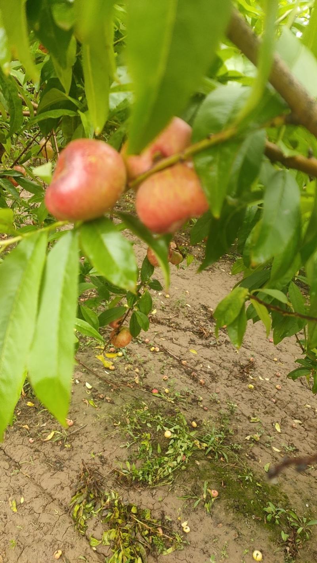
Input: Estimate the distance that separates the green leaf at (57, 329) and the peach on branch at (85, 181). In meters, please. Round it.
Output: About 0.11 m.
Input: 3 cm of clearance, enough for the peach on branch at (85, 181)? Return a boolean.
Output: False
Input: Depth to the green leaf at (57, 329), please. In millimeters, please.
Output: About 362 mm.
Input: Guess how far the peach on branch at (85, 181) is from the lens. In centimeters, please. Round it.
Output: About 36 cm.
